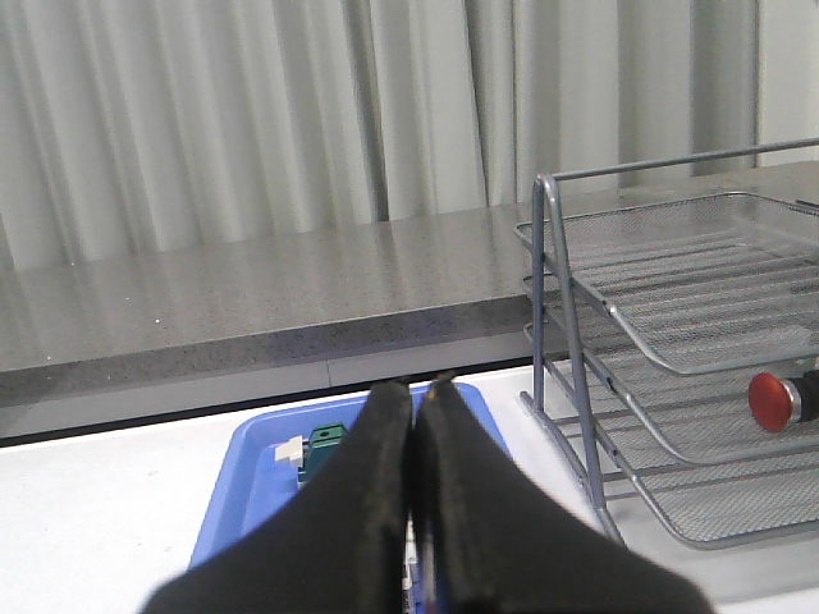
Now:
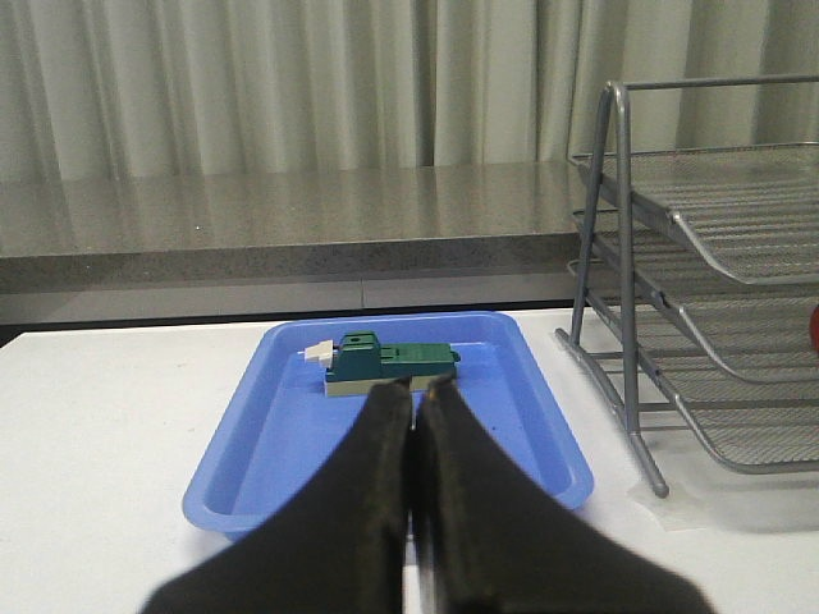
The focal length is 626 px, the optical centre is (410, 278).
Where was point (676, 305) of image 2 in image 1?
[622, 391]
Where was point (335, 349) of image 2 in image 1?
[305, 445]
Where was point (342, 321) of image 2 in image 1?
[310, 408]
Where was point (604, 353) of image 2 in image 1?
[566, 418]
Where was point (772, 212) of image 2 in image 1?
[705, 276]
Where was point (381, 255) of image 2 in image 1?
[344, 334]
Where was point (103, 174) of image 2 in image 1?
[57, 260]
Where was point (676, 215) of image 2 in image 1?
[612, 308]
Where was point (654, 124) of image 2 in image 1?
[596, 161]
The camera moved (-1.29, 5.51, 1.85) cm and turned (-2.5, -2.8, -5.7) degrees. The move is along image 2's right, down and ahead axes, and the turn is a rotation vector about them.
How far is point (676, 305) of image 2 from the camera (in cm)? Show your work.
Same point in image 1: (622, 391)
Lens distortion: small
Corrected for the turn = (622, 391) rotated by (2.5, 2.8, 5.7) degrees = (644, 387)
Parallax in y = 387 − 305 = 82 px
Pixels from centre = 387 − 278 = 109 px
Depth = (focal length × move down − pixels from centre × move ahead) ÷ parallax = (626 × 5.51 − 109 × 1.85) ÷ 82 = (3449.26 − 201.65) ÷ 82 = 3247.61 ÷ 82 = 39.6 cm
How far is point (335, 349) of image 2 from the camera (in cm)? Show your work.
Same point in image 1: (305, 445)
Lens distortion: small
Corrected for the turn = (305, 445) rotated by (2.5, 2.8, 5.7) degrees = (323, 405)
Parallax in y = 405 − 349 = 56 px
Pixels from centre = 405 − 278 = 127 px
Depth = (focal length × move down − pixels from centre × move ahead) ÷ parallax = (626 × 5.51 − 127 × 1.85) ÷ 56 = (3449.26 − 234.95) ÷ 56 = 3214.31 ÷ 56 = 57.4 cm
